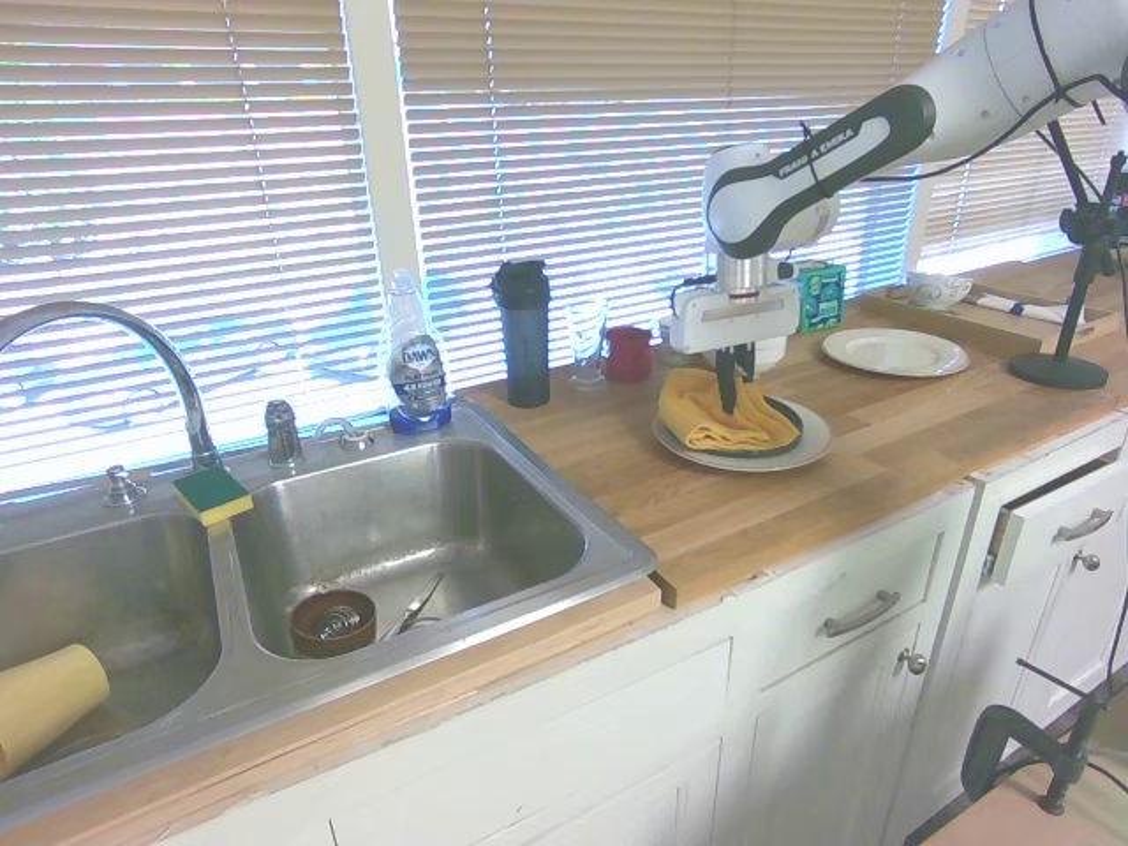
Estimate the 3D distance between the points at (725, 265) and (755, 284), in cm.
4.7
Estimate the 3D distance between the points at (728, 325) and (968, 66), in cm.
39.1
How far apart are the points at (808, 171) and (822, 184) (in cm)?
2.0
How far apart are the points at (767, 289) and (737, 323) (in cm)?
6.0
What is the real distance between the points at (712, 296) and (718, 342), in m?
0.063
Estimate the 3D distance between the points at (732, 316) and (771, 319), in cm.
6.7
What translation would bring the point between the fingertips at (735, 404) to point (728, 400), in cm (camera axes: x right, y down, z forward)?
-1.2, -0.5, -0.6
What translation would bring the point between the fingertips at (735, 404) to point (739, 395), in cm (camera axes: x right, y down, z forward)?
0.3, -1.2, -0.7
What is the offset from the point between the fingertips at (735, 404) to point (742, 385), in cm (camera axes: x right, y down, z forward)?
0.6, -2.7, -1.8
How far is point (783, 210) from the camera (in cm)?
73.4
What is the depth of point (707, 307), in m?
0.914
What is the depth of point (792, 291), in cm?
95.8
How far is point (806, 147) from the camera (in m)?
0.703
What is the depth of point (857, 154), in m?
0.672
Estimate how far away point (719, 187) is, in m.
0.776
